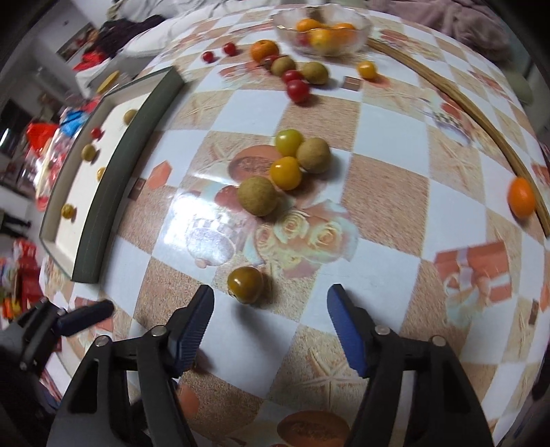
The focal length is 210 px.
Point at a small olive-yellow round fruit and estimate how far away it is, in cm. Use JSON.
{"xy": [245, 281], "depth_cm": 11.9}
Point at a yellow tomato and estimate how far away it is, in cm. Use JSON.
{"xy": [367, 72], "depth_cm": 14.9}
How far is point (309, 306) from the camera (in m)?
0.125
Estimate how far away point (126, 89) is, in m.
0.233
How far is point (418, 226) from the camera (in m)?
0.120
